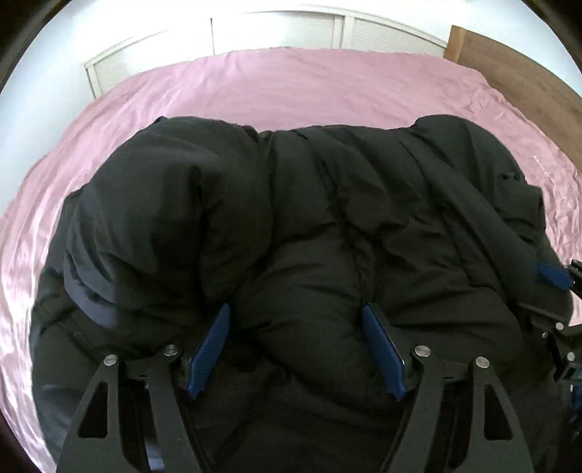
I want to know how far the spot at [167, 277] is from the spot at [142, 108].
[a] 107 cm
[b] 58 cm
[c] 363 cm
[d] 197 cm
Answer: b
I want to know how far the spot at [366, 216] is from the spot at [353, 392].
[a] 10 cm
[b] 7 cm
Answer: a
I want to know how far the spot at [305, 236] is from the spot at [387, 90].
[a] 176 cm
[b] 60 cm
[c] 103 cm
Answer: b
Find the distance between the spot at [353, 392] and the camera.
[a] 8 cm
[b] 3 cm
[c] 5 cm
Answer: a
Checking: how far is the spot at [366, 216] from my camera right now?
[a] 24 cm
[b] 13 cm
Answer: b
